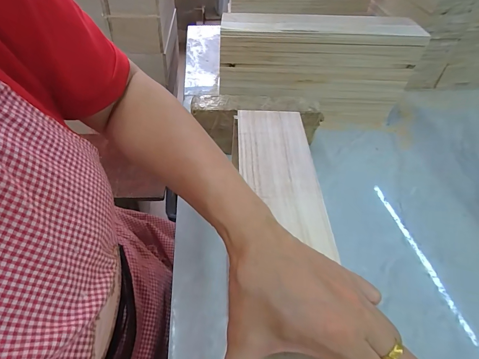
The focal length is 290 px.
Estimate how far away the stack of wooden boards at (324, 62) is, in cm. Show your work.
Opposite edges: (219, 46), (424, 50)
Physical span ≈ 39.7 cm
Span in the image = sqrt((424 - 219)^2 + (50 - 46)^2) = 205 px
Depth = focal length * physical span / span in the image = 290 * 39.7 / 205 = 56.2 cm
